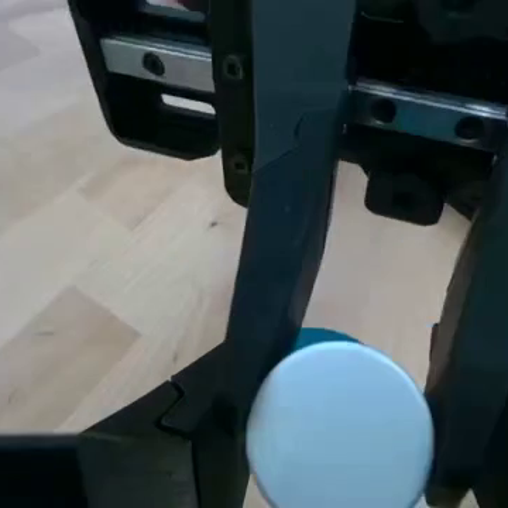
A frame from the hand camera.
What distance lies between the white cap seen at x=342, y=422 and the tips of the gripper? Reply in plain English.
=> Straight-line range from the fingertips to the white cap seen at x=342, y=422: 0.057 m.
